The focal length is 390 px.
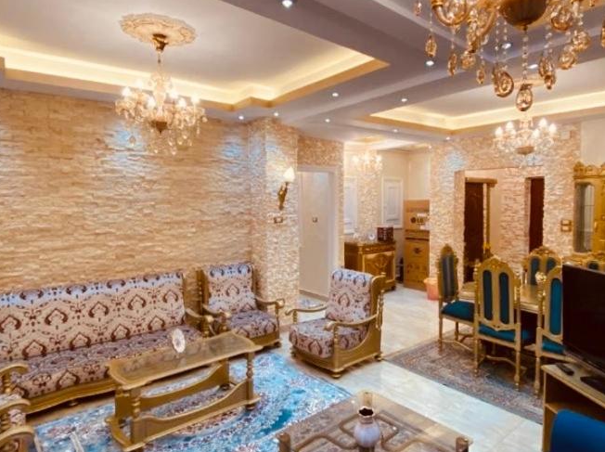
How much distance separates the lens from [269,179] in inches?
182

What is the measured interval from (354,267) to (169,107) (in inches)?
165

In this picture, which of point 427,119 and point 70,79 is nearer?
point 70,79

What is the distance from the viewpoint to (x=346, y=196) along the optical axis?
684cm

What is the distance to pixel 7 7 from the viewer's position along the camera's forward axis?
8.02 ft

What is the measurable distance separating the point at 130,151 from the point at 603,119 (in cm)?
530

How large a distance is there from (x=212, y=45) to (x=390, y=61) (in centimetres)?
134

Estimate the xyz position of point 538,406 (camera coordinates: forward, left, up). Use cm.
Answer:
(298, -182, -139)

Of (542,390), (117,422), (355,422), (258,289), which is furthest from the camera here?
(258,289)

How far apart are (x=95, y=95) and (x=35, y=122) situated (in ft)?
1.81

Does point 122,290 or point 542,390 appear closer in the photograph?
point 542,390

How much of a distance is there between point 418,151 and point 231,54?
5.17m

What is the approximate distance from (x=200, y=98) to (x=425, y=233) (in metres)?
4.49

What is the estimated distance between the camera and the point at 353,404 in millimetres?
2471

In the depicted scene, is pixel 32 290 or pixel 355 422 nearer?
pixel 355 422

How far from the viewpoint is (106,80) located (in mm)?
3614

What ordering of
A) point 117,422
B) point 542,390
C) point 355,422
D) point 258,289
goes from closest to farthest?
1. point 355,422
2. point 117,422
3. point 542,390
4. point 258,289

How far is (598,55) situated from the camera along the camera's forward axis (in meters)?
2.52

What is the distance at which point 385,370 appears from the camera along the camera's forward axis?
12.1 feet

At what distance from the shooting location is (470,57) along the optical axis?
5.30 feet

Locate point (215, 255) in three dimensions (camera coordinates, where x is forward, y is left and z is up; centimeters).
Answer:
(464, 100, -34)

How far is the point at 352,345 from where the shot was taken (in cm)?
370

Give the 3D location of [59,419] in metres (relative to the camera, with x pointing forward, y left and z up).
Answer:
(3.03, 1.79, -1.42)
